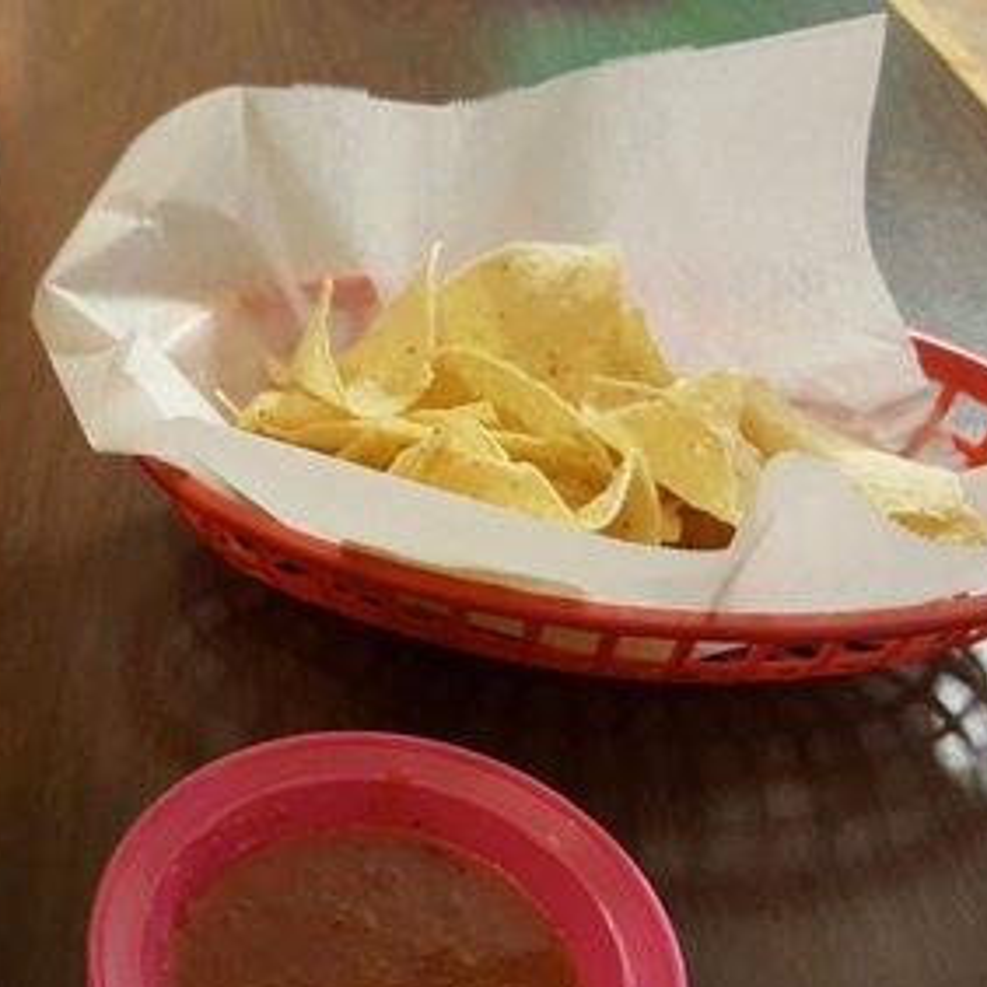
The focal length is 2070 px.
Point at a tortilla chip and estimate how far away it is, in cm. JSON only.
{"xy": [551, 316], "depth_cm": 52.8}
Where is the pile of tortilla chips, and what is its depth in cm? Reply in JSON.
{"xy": [568, 407], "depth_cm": 50.6}
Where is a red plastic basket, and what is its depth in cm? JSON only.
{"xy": [670, 635], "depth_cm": 43.2}
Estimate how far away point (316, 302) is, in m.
0.57
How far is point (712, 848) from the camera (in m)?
0.43
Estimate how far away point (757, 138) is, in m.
0.58
